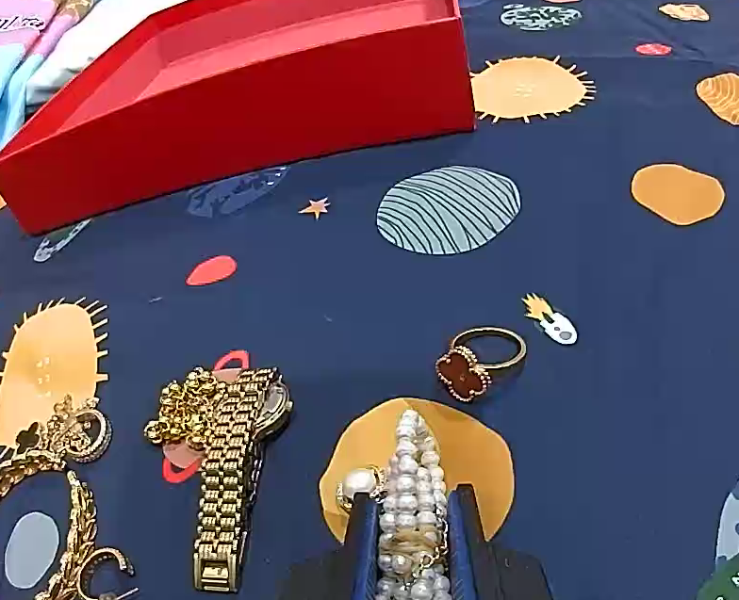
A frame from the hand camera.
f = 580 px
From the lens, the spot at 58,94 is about 310 mm away.
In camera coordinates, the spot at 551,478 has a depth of 121 mm.
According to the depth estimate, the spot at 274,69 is 214 mm from the camera.
